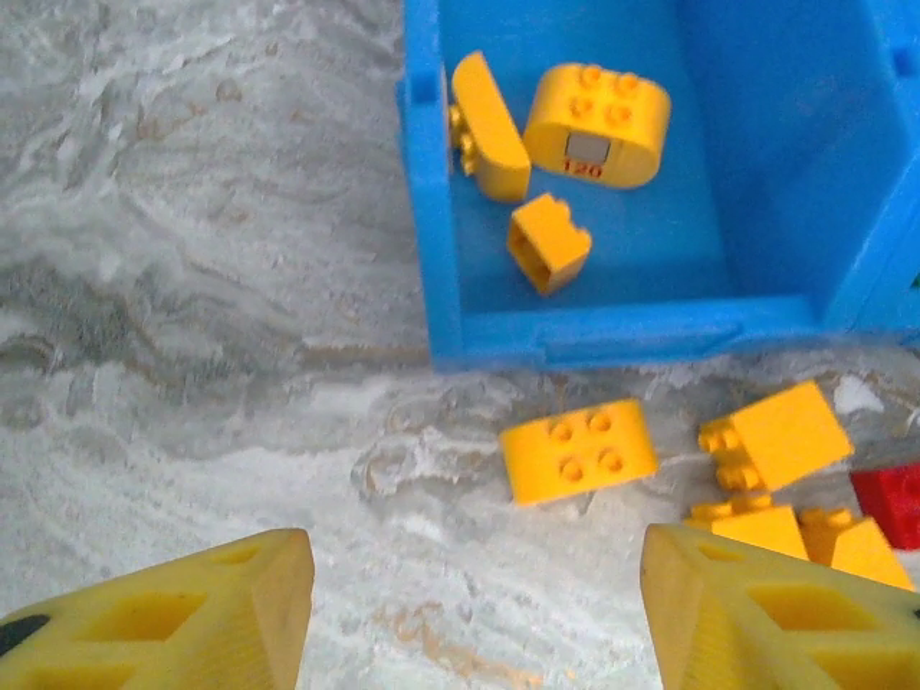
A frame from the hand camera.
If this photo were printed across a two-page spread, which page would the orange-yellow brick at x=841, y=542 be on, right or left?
Right
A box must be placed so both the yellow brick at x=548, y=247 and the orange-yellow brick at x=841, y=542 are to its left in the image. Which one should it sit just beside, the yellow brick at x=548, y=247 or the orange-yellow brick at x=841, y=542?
The orange-yellow brick
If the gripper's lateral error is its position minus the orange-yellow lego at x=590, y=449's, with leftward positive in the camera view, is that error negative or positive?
Positive
